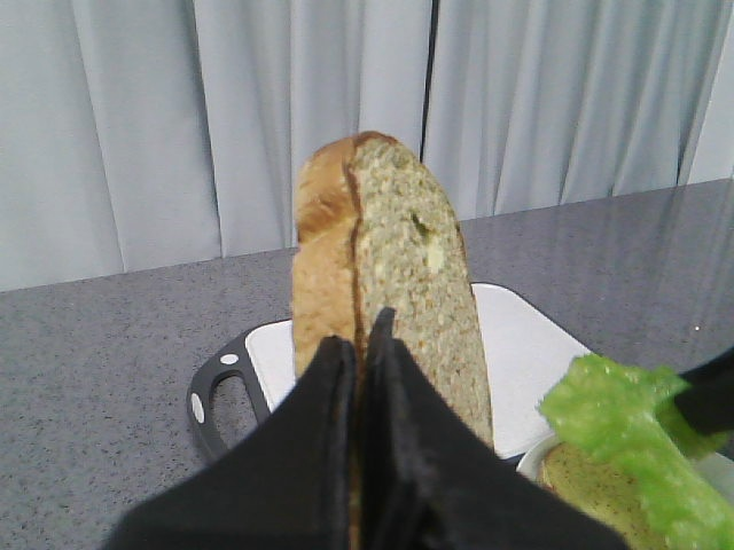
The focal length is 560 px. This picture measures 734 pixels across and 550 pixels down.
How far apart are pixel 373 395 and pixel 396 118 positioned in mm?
662

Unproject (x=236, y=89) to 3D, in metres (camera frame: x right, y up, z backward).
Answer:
(-0.148, 0.180, -0.635)

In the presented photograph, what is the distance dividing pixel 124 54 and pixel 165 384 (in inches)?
13.26

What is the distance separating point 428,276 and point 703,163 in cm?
104.8

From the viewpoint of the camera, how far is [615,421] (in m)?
0.323

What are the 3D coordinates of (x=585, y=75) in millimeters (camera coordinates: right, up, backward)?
(322, 258, -838)

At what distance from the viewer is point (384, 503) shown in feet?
0.260

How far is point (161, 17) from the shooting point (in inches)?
22.87

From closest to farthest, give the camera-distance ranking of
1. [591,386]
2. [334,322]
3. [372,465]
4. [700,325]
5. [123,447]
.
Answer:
[372,465] < [334,322] < [591,386] < [123,447] < [700,325]

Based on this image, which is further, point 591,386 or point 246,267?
point 246,267

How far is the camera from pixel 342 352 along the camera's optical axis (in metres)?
0.113

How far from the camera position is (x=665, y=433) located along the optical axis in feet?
1.034

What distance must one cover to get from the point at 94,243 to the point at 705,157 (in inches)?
39.49

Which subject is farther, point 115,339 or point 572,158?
point 572,158

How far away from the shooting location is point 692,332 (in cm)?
58.0

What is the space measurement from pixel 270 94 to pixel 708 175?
2.725 ft

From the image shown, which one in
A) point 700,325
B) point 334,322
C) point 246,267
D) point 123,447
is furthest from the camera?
point 246,267

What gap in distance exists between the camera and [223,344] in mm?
543

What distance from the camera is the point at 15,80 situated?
553mm

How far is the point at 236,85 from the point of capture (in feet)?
2.078

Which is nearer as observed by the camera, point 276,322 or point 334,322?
point 334,322

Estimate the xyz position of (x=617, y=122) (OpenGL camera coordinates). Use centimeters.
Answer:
(39.6, 20.3, -89.9)

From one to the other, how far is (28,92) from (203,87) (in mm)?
169
